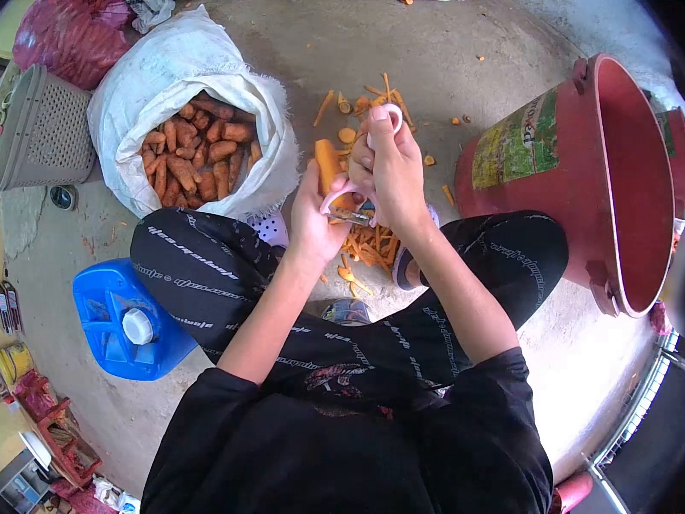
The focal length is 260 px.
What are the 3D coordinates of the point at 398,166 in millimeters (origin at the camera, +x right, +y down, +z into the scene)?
(52, -83, 227)

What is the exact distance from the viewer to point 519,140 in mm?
355

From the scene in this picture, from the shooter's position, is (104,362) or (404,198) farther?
(104,362)

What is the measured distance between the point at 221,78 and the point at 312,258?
48.6 cm

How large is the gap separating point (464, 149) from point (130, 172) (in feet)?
2.961

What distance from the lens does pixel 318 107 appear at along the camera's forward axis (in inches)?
25.69

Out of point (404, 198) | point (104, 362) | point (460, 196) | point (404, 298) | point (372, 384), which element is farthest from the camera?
point (404, 298)

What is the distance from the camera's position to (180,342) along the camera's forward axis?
1.539 feet

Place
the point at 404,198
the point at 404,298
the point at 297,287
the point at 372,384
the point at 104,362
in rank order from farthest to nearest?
the point at 404,298 > the point at 104,362 > the point at 372,384 > the point at 297,287 > the point at 404,198

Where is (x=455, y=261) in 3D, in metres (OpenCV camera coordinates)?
(0.118, 0.005, 0.258)

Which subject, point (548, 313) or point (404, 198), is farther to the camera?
point (548, 313)

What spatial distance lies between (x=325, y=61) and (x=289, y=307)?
71.7 cm

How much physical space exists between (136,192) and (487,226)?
75.8cm

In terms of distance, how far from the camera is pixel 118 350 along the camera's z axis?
0.386 meters

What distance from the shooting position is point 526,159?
1.116 ft

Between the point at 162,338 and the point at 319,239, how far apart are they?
1.338 feet

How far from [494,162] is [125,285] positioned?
0.770m

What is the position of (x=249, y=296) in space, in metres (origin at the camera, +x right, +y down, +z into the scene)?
(-0.127, 0.054, 0.343)

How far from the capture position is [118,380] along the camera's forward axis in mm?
745

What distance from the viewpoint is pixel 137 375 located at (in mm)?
393

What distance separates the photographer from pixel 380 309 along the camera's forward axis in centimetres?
74.3

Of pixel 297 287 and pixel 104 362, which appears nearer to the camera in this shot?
pixel 297 287

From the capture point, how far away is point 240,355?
293 mm
